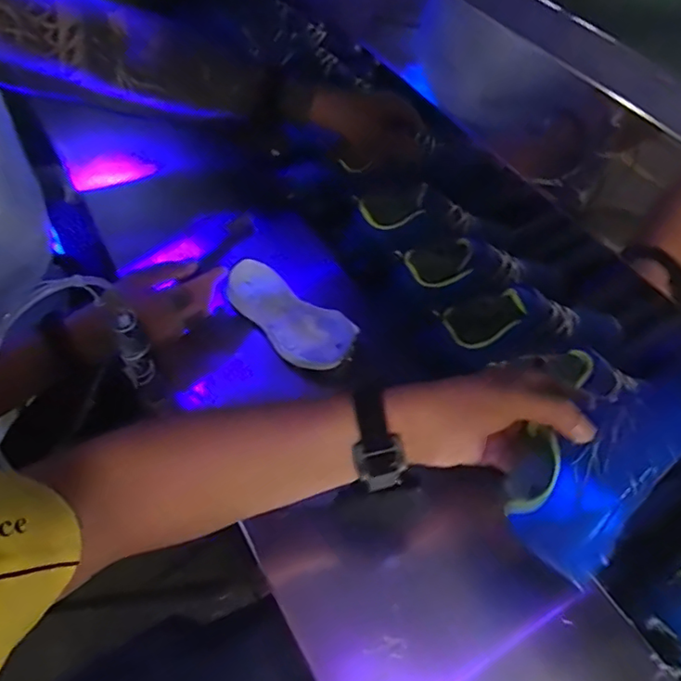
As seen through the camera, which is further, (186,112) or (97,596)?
(97,596)

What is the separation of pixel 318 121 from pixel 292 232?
0.498 ft

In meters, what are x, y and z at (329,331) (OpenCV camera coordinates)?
(-0.012, -0.010, 0.612)

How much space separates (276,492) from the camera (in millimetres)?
413

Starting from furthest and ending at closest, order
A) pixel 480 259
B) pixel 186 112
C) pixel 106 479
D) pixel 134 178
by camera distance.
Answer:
1. pixel 134 178
2. pixel 186 112
3. pixel 480 259
4. pixel 106 479

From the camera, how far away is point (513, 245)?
2.424ft

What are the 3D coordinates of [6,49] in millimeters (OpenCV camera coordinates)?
(-358, -312, 604)

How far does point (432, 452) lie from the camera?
0.420 metres

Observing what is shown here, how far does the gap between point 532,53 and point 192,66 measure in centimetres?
50.9

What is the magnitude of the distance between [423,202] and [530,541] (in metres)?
0.429

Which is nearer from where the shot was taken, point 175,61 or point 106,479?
point 106,479

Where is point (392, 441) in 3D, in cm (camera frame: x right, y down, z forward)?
(3.8, 7.3, 40.6)

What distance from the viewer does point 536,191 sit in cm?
77.4

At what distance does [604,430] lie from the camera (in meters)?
0.394

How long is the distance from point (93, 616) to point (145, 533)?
889 mm

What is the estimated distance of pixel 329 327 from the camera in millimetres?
612

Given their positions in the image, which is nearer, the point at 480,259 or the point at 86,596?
the point at 480,259

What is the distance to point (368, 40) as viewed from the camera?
983mm

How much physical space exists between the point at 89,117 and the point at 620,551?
81.4 centimetres

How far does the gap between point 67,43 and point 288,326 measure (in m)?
0.383

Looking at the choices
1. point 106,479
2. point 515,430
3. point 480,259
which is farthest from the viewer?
point 480,259

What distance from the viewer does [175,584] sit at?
111.3cm

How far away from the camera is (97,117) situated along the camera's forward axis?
29.53 inches
